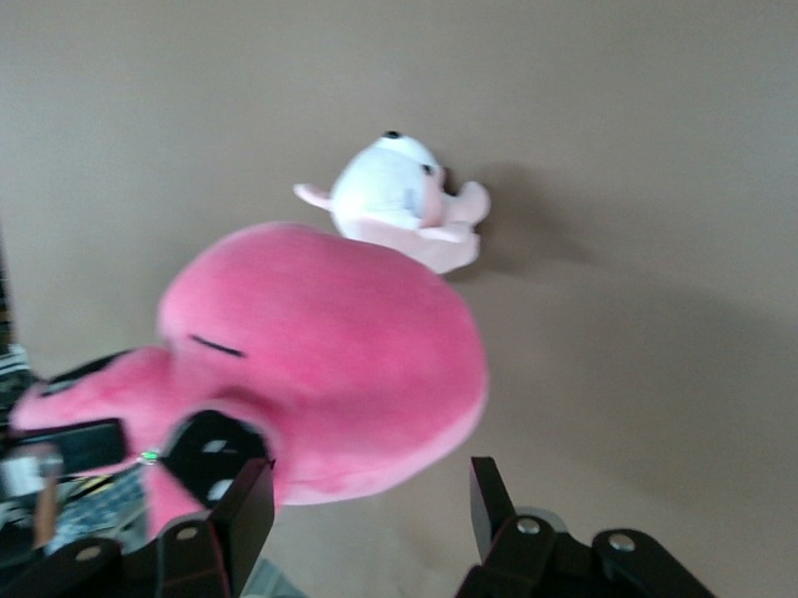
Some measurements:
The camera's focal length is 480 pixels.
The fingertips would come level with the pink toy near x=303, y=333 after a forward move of 1 inch.
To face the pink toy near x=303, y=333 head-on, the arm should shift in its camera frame up.
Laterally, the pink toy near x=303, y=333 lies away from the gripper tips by 1 inch left.
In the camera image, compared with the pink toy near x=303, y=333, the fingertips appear lower.
